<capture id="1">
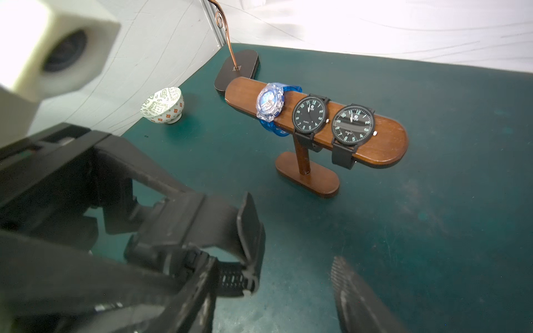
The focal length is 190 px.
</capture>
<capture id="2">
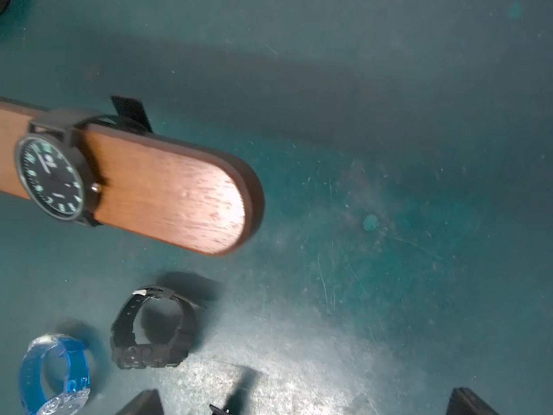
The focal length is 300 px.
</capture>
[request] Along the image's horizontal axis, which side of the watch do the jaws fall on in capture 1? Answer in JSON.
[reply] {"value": "left"}
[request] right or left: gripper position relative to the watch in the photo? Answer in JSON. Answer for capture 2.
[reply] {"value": "right"}
